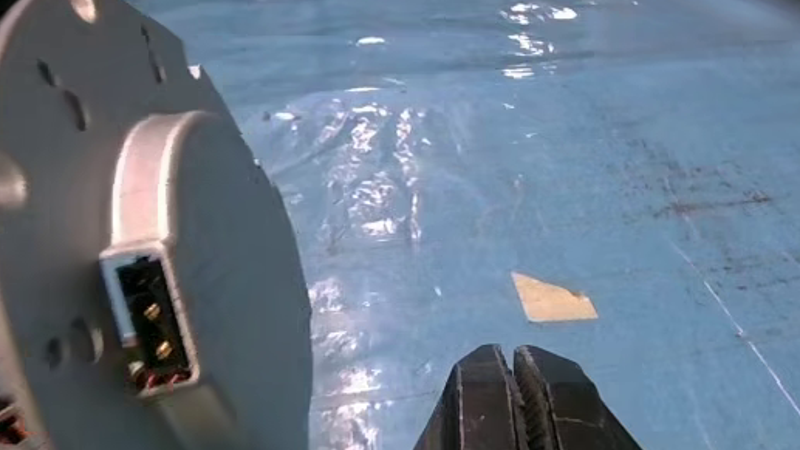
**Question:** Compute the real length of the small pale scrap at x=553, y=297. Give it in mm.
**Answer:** 29 mm.

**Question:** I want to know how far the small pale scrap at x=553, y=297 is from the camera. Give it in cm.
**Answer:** 22.1 cm.

